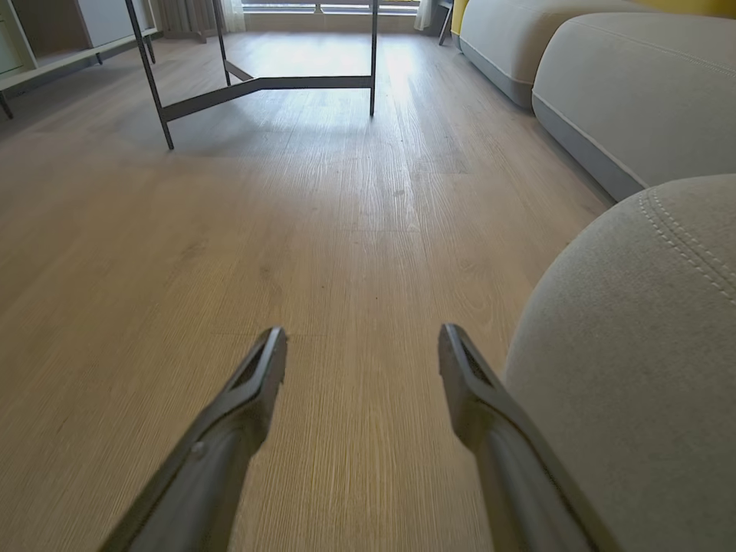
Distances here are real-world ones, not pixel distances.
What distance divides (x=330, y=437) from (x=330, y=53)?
2.267m

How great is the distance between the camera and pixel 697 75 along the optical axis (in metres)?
0.628

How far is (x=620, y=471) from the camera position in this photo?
201mm

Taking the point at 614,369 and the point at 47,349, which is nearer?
the point at 614,369

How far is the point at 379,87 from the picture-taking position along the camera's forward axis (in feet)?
5.323

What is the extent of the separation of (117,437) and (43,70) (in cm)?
148.3

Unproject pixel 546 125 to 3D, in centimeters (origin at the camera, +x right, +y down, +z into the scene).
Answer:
(53.8, -45.6, 115.2)

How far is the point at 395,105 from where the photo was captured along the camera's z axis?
1.440 meters

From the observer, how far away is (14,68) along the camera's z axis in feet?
3.842

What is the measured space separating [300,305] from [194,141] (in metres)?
0.838

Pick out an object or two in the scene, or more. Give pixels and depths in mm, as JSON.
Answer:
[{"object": "wooden floor", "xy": [98, 268], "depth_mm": 692}, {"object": "grey seat", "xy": [696, 345], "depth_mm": 176}]

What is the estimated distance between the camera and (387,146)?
113.5 centimetres

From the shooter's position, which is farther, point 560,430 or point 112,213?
point 112,213

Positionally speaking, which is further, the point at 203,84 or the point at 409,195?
the point at 203,84

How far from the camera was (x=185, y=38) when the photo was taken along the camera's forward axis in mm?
2615

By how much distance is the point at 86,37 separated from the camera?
57.79 inches

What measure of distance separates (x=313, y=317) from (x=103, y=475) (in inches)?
12.85

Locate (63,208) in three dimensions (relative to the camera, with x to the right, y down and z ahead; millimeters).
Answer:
(-714, -157, 853)
